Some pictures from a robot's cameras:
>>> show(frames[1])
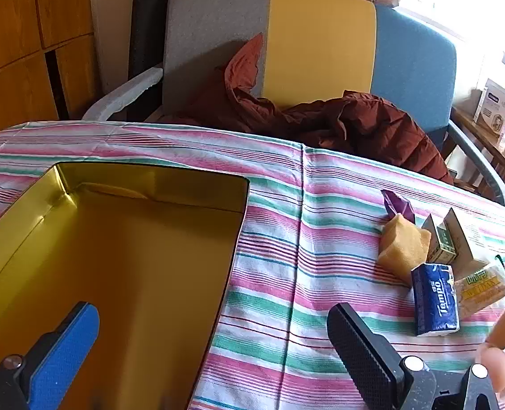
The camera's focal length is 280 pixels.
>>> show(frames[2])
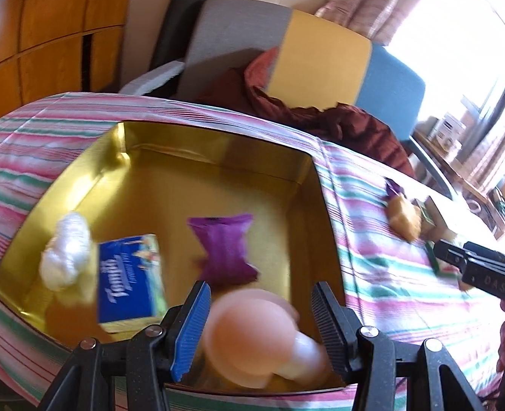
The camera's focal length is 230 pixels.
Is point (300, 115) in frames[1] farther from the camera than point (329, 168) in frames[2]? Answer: yes
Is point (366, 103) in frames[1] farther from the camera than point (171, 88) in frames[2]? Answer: no
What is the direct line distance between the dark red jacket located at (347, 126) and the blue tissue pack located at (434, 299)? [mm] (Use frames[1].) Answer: about 485 millimetres
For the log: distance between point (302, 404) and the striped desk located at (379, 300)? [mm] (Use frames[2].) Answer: about 148 millimetres
